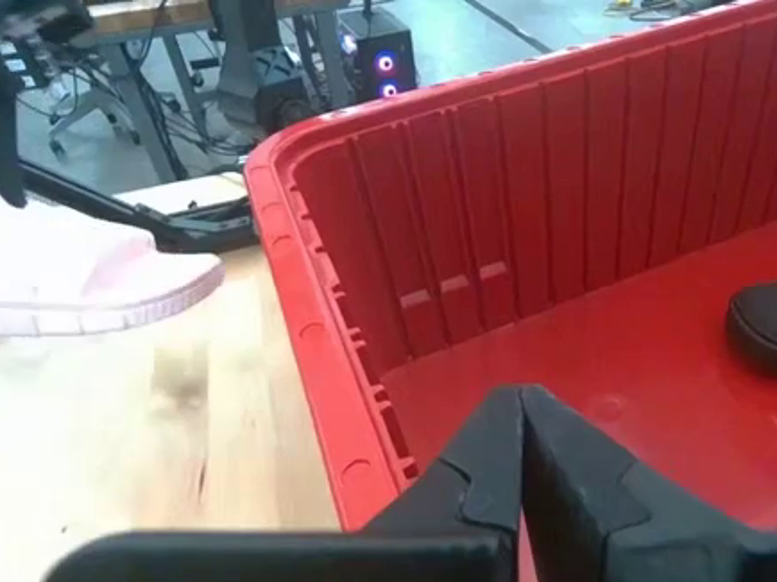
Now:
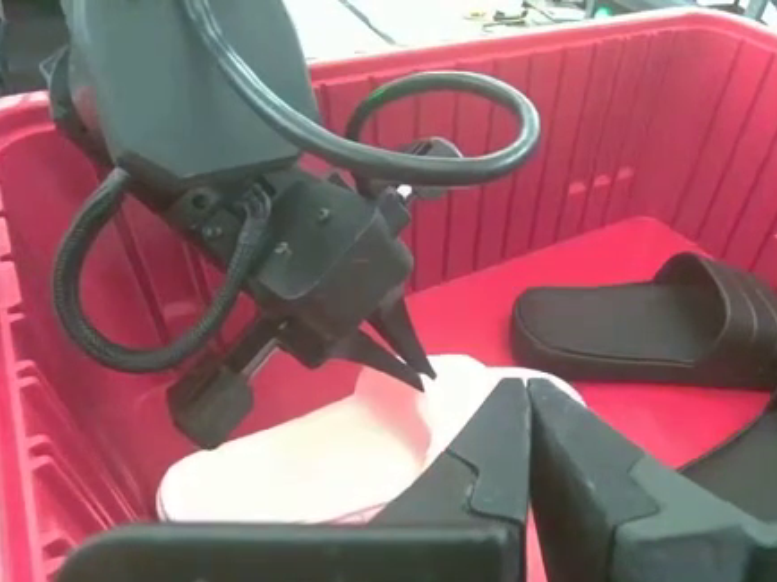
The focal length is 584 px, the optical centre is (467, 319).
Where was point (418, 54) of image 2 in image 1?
[629, 43]
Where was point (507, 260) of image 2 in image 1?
[713, 246]
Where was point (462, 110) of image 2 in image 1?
[672, 93]
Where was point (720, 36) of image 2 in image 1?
out of view
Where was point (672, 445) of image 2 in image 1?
out of view
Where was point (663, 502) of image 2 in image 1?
on the gripper
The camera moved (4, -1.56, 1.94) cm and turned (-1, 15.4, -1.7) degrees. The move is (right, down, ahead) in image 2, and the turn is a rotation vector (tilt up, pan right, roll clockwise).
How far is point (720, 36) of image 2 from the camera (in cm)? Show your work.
Same point in image 1: out of view, so can't triangulate
Estimated depth ≈ 49.5 cm
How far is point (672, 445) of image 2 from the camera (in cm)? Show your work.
Same point in image 1: out of view, so can't triangulate
Estimated depth ≈ 41.5 cm
